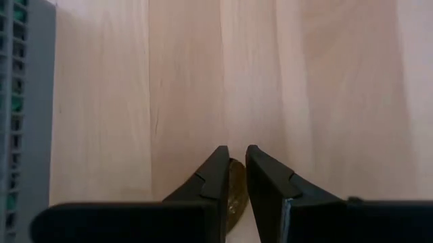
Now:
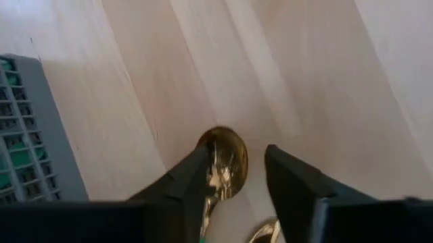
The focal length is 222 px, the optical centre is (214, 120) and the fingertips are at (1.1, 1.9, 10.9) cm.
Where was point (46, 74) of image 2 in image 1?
[57, 23]
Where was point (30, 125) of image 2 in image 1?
[18, 69]
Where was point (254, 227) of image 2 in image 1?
out of view
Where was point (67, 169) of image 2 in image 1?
[39, 131]
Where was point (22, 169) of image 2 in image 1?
out of view
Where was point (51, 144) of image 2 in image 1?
[32, 99]
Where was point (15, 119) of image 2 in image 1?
[3, 56]
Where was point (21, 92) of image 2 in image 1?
[23, 31]
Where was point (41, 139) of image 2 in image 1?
[23, 89]
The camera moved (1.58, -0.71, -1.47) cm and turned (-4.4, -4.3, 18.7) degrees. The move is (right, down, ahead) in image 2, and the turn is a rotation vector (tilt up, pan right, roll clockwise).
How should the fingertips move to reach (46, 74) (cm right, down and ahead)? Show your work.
In image 1: (57, 23)
Lens distortion: small
With the camera's turn undone = (57, 23) rotated by (4.4, 4.3, -18.7) degrees = (52, 60)
Parallax in y = 60 - 74 = -14 px
Pixels from centre = 60 - 120 = -60 px
Depth = (focal length × move down - pixels from centre × move ahead) / parallax = (222 × (-0.71) - (-60) × (-1.47)) / (-14) = (-157.62 - 88.2) / (-14) = -245.82 / (-14) = 17.6 cm
Right of the camera ≈ -13.5 cm
Down from the camera ≈ -3.7 cm
Offset = (right, down, depth) - fingertips = (-13.5, -3.7, 17.6) - (1.1, 1.9, 10.9) = (-14.6, -5.6, 6.7) cm
Would the fingertips close on that exact spot? no
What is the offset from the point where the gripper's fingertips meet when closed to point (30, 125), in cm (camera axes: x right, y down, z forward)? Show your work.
In image 1: (18, 69)
Lens distortion: small
With the camera's turn undone = (18, 69) rotated by (4.4, 4.3, -18.7) degrees = (36, 115)
Parallax in y = 115 - 125 = -10 px
Pixels from centre = 115 - 120 = -5 px
Depth = (focal length × move down - pixels from centre × move ahead) / parallax = (222 × (-0.71) - (-5) × (-1.47)) / (-10) = (-157.62 - 7.35) / (-10) = -164.97 / (-10) = 16.5 cm
Right of the camera = (x - centre x) × depth / focal length = (30 - 214) × 16.5 / 222 = -13.7 cm
Down from the camera = (y - centre y) × depth / focal length = (125 - 120) × 16.5 / 222 = 0.4 cm
Offset = (right, down, depth) - fingertips = (-13.7, 0.4, 16.5) - (1.1, 1.9, 10.9) = (-14.8, -1.5, 5.6) cm
Would the fingertips close on that exact spot? no
